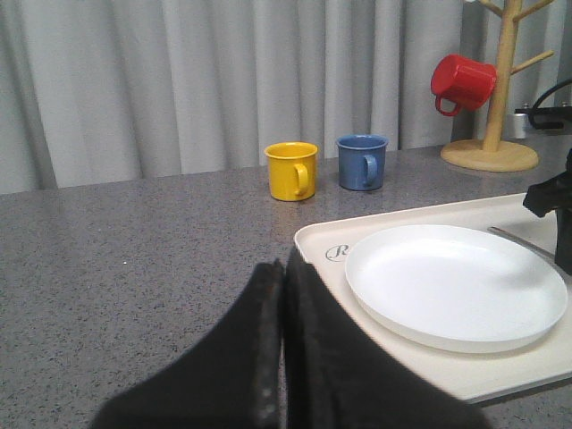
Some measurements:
In top-left-origin pixel coordinates, would checking whether the y of the wooden mug tree exceeds the y of the red mug return true?
yes
Pushed sideways the long way to the frame's border, which border does the wooden mug tree hit, left or right?
left
If this photo were cropped to just its right half, would most of the red mug survive the crop?
yes
Printing this photo line by line beginning at the top, would the wooden mug tree start printing earlier than the red mug?
no
